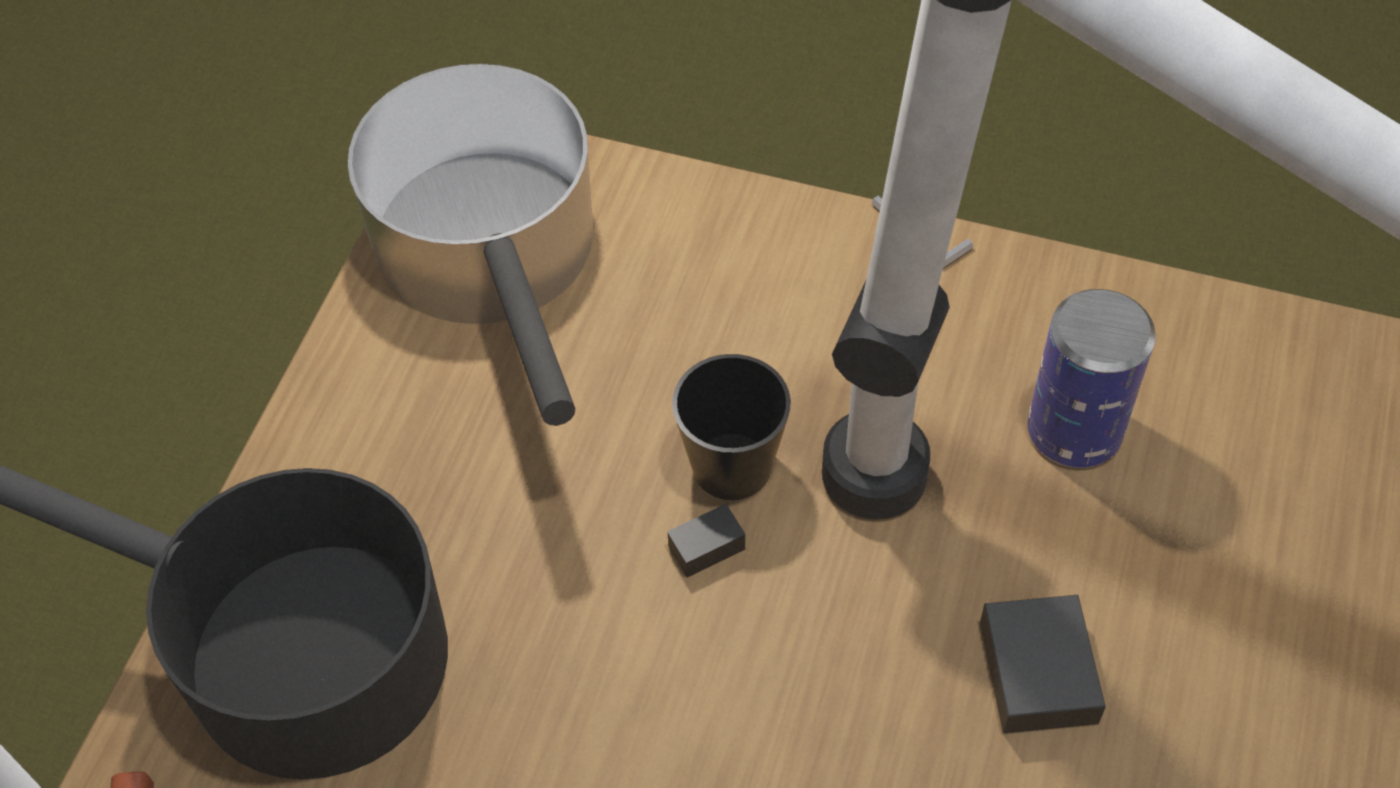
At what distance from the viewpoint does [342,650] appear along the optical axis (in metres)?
1.140

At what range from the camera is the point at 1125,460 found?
1.213m

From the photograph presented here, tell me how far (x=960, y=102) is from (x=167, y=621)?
577 mm

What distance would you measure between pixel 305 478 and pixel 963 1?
535 mm

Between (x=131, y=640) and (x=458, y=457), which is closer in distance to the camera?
(x=458, y=457)

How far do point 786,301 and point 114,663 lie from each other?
92.9 centimetres

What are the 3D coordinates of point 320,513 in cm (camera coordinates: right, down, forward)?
(-24.6, 7.7, 114.8)

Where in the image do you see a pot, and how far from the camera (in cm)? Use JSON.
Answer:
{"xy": [283, 613], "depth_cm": 115.5}

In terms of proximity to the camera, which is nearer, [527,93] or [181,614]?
[181,614]

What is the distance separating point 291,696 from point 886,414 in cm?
41.6

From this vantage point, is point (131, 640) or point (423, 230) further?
point (131, 640)

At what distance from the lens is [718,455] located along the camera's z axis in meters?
1.137

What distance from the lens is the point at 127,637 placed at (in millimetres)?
1854

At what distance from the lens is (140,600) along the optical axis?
1879 millimetres

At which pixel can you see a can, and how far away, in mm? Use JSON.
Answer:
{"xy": [1090, 377], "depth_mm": 1120}

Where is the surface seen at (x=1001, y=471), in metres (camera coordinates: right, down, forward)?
(0.206, 0.053, 1.210)

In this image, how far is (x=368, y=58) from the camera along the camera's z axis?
2323 mm

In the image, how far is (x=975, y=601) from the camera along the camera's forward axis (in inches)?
45.47

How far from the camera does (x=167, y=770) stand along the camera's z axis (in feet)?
3.609
